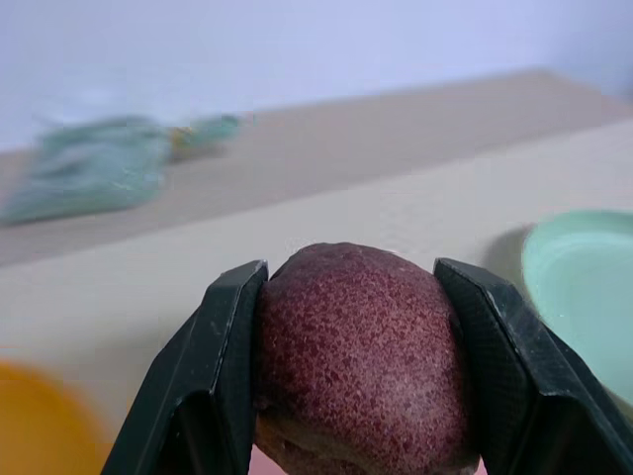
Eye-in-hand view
How much extra distance from the camera does the surface at (163, 145) have compared with the surface at (372, 254)? In centimeters, please. Leave out the unit.

31.3

Seen from the camera, which is farther off, the surface at (568, 252) or the surface at (325, 321)?

surface at (568, 252)

How far is the surface at (316, 258) from me, looking through this camera? In centimeters, please. Leave out the unit.

9.1

please estimate depth for the surface at (127, 139)
In centimeters, please. Leave out the unit.

41.7

Check whether the distance from the camera to the surface at (394, 206) is below 20 centimeters. Answer yes or no.

no

how far the surface at (316, 258) from the surface at (127, 139)
In centimeters, please. Leave out the unit.

40.1

